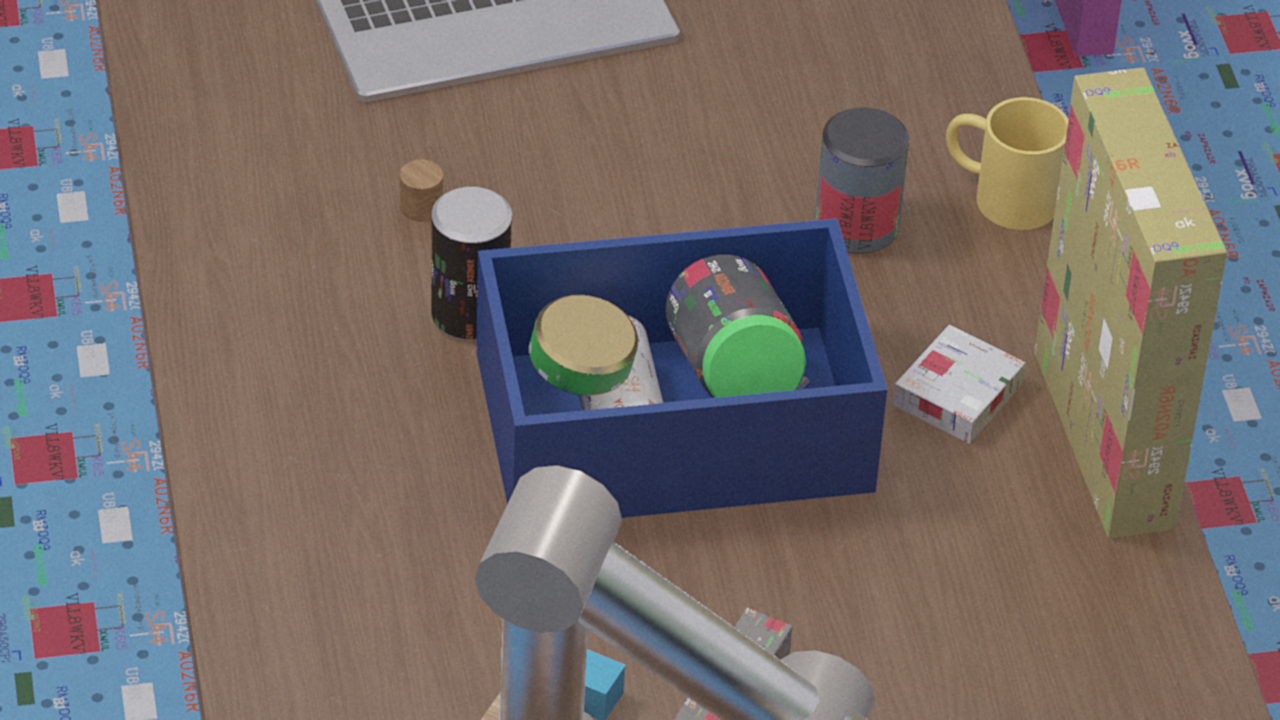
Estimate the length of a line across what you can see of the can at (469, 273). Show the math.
True span ~ 13.2 cm
Edge pixels: (468, 339), (472, 187)
Span in the image = sqrt((472 - 468)**2 + (339 - 187)**2) = 152 px
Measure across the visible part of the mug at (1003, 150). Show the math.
True span ~ 10.6 cm
Edge pixels: (993, 221), (1011, 99)
Span in the image = sqrt((1011 - 993)**2 + (221 - 99)**2) = 123 px
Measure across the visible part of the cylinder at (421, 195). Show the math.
True span ~ 5.2 cm
Edge pixels: (421, 160), (421, 221)
Span in the image = 221 - 160 = 61 px
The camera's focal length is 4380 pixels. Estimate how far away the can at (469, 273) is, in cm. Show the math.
Depth = focal length * true span / span in the image = 4380 * 13.2 / 152 = 380.4 cm
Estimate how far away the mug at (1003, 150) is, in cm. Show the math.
Depth = focal length * true span / span in the image = 4380 * 10.6 / 123 = 377.5 cm
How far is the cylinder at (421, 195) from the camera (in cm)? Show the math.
Depth = focal length * true span / span in the image = 4380 * 5.2 / 61 = 373.4 cm
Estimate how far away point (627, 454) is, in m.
3.485
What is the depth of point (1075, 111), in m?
3.478
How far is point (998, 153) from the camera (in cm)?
374.7
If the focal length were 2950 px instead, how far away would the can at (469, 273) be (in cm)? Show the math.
Depth = focal length * true span / span in the image = 2950 * 13.2 / 152 = 256.2 cm
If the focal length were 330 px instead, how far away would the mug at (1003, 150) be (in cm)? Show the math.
Depth = focal length * true span / span in the image = 330 * 10.6 / 123 = 28.4 cm
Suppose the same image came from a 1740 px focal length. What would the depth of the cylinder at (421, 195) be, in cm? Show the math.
Depth = focal length * true span / span in the image = 1740 * 5.2 / 61 = 148.3 cm
